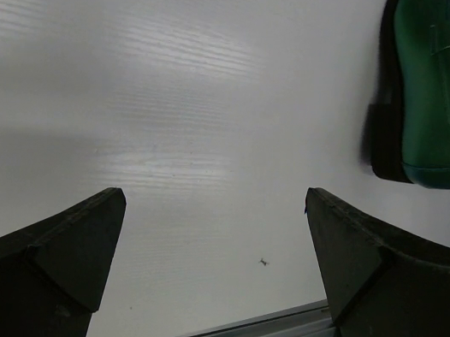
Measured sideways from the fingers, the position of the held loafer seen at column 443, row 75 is 211 millimetres right.
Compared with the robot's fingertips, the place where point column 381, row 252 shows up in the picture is lower.
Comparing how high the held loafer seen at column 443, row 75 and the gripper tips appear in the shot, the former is higher.
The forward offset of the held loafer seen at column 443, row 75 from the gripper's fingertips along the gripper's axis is 175 millimetres.
